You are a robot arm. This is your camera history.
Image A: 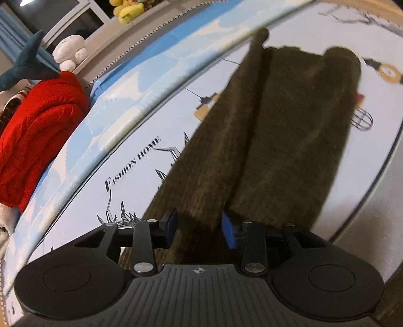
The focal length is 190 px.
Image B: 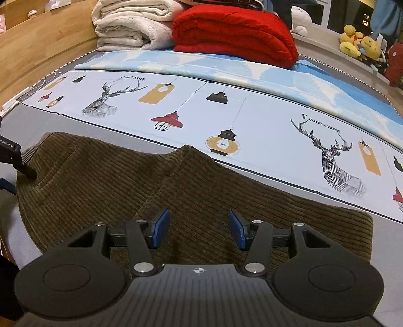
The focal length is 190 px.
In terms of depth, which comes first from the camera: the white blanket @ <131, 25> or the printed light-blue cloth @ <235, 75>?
the printed light-blue cloth

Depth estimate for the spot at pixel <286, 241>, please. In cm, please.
8.7 cm

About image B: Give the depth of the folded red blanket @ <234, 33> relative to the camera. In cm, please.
62.3 cm

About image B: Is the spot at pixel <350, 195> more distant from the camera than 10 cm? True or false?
true

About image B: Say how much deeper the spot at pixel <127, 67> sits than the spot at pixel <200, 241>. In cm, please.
43.7 cm

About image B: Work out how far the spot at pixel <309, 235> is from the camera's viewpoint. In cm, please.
7.8 cm

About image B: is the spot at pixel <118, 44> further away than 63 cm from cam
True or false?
true

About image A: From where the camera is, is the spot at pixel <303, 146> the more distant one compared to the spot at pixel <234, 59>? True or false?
false

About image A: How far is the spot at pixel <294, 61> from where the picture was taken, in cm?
21.3 cm

